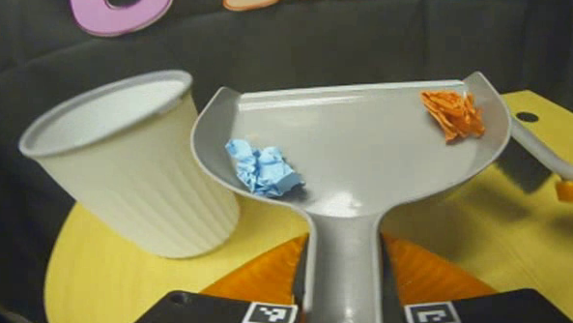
Q1. What distance is the orange paper ball at 454,113 from the camera at (millimetres)?
A1. around 160 millimetres

Q2. What's the distance between the orange paper ball at 454,113 and pixel 278,257 (millimetres)?
A2. around 134 millimetres

Q3. I want to know how far the grey dustpan at 353,144 is from the camera. In millimetres, please.
A3. around 182 millimetres

Q4. What is the distance between the camera and pixel 358,284 (millimetres)?
A4. around 108 millimetres

Q5. Pixel 466,118 further away than pixel 418,261? (Y/N)
A5. Y

